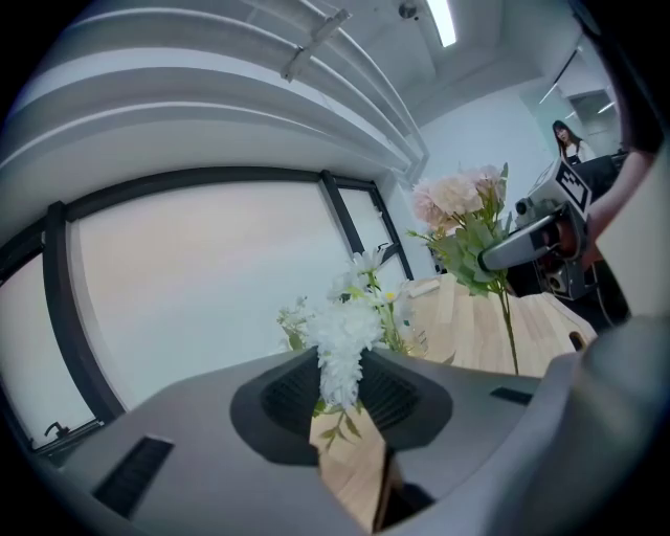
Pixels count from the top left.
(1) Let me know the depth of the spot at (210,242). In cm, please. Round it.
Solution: About 62 centimeters
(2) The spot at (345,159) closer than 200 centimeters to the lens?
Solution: Yes
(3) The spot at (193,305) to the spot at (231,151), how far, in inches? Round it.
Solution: About 29 inches
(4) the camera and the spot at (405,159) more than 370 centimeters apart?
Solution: No
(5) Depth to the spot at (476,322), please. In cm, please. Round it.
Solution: About 39 centimeters
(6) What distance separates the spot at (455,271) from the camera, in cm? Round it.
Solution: About 15 centimeters
